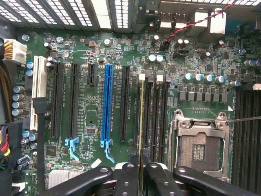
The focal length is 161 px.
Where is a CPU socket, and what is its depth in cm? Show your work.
Location: (202, 149)
Endpoints: (176, 145), (228, 145)
Apparent size = 228 - 176 = 52 px
Physical size: about 6.7 cm
Distance from the camera = focal length * physical size / apparent size = 161 * 6.7 / 52 = 20.7 cm
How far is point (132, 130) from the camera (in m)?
0.20
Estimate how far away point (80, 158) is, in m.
0.20
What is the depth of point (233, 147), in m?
0.20
